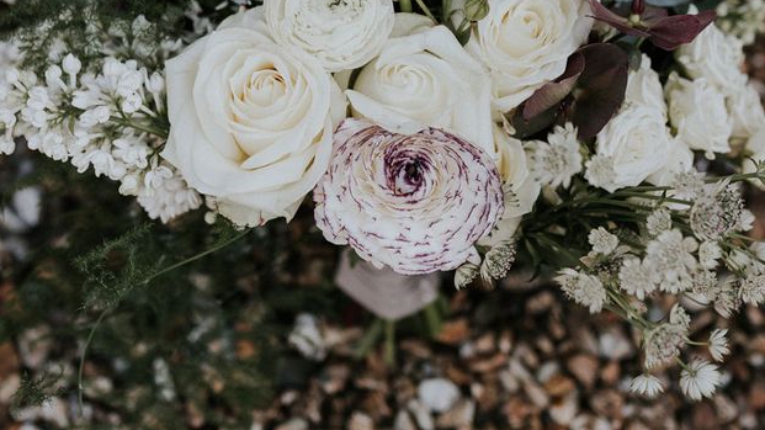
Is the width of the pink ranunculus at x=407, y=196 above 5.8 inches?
No.
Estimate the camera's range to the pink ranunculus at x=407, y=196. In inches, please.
20.9
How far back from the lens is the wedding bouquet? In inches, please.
21.9
